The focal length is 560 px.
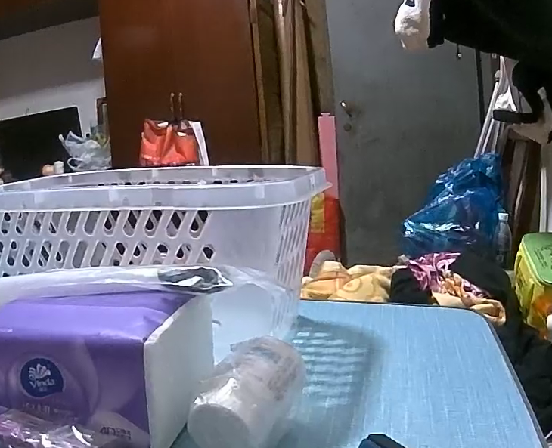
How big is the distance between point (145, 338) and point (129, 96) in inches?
101.28

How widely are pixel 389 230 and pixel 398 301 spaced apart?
1.577 meters

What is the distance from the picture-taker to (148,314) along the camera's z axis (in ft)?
0.886

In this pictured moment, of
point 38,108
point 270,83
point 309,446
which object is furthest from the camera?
point 38,108

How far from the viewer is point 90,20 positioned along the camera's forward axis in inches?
120.00

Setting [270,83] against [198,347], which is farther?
[270,83]

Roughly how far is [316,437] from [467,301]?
993 millimetres

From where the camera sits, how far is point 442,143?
2.700 metres

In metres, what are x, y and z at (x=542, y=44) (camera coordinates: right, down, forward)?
(0.662, -0.451, 1.230)

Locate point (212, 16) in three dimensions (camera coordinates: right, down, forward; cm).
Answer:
(-26.5, -96.8, 249.8)

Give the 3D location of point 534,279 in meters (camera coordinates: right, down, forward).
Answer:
(0.561, 0.101, 1.122)

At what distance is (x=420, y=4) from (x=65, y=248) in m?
1.129

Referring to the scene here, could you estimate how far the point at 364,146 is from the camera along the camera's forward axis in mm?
2754

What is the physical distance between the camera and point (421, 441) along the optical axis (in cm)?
27.9

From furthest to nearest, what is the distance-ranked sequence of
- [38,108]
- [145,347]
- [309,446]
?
[38,108], [309,446], [145,347]

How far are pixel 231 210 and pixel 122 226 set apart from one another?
76 millimetres

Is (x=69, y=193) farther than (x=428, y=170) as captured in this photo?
No

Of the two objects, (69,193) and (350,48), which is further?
(350,48)

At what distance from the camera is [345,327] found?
17.85 inches

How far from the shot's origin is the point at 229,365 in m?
0.273

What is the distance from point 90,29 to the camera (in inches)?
120.76

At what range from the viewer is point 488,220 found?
5.252 feet

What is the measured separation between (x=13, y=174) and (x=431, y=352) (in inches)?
122.59
